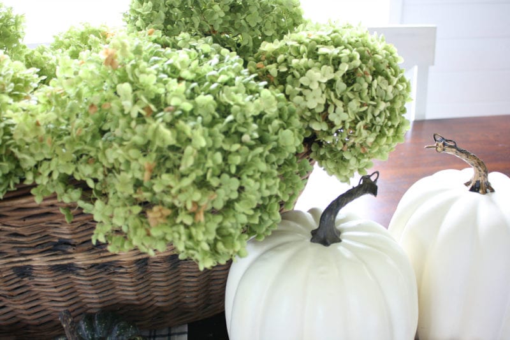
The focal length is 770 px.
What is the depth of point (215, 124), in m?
0.64
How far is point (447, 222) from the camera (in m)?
0.77
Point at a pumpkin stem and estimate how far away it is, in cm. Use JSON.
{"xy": [337, 204], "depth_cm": 75.8}
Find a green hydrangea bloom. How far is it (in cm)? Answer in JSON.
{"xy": [166, 147], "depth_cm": 61.5}
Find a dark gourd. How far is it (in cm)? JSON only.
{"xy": [99, 327], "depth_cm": 74.5}
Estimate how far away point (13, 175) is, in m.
0.66
